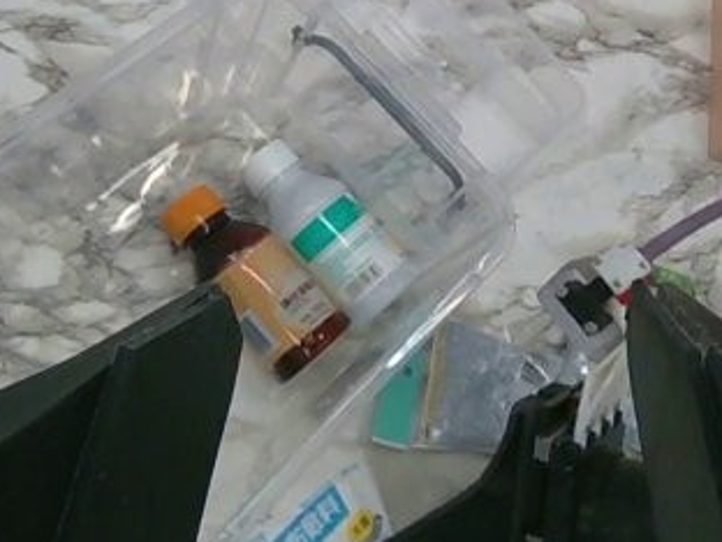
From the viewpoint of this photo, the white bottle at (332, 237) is 44.5 cm away.
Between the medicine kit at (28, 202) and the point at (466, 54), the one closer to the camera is the medicine kit at (28, 202).
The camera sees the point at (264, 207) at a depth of 48.7 cm.
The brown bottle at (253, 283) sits 42.9 cm from the camera.
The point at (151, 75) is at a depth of 48.8 cm.
